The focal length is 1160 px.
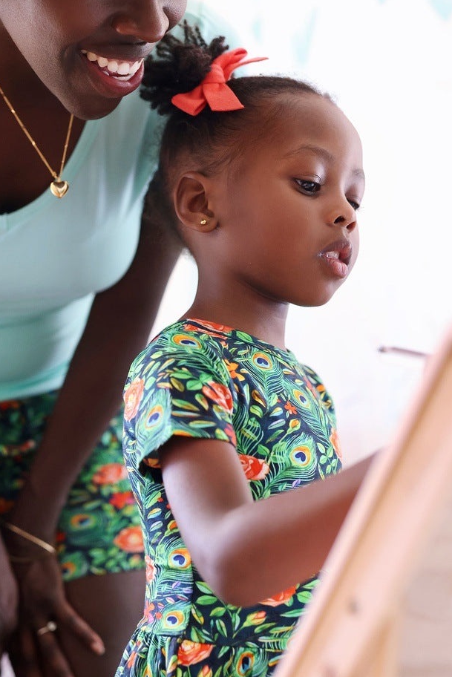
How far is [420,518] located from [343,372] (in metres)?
2.06

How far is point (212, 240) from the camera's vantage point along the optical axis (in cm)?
112

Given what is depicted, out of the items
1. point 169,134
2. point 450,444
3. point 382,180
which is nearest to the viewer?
point 450,444

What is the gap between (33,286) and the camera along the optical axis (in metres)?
1.32

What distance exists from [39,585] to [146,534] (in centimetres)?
34

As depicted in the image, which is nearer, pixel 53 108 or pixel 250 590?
pixel 250 590

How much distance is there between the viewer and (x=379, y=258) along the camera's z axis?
8.12 feet

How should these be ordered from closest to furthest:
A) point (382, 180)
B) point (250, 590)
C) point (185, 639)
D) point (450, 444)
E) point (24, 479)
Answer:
point (450, 444)
point (250, 590)
point (185, 639)
point (24, 479)
point (382, 180)

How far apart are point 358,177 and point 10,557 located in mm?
612

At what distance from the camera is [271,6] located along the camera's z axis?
2611 mm

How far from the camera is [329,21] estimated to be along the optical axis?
2.53m

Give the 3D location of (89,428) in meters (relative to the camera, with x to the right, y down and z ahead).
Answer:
(-0.16, 0.11, 1.37)

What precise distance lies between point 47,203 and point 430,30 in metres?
1.36

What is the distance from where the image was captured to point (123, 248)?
1.35m

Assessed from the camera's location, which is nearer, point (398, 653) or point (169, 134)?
point (398, 653)

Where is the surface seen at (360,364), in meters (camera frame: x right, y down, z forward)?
(0.29, 0.06, 2.51)

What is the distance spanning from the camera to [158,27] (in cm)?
103

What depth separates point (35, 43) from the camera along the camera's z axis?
1093 mm

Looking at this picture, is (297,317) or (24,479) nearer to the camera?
(24,479)

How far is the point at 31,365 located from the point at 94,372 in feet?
0.33

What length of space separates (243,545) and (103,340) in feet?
2.22

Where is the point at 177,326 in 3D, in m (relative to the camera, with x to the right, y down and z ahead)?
(-0.04, -0.01, 1.06)

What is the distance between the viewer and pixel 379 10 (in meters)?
2.46
